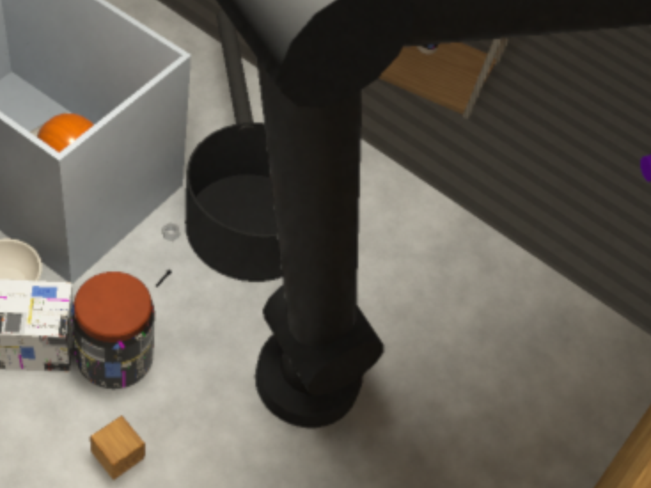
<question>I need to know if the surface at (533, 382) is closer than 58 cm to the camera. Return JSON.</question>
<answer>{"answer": false}</answer>
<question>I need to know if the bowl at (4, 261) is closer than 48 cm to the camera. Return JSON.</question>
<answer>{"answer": false}</answer>
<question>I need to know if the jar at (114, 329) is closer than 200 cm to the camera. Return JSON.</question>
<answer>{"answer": true}</answer>
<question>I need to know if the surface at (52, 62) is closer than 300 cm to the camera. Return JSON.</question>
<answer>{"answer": true}</answer>
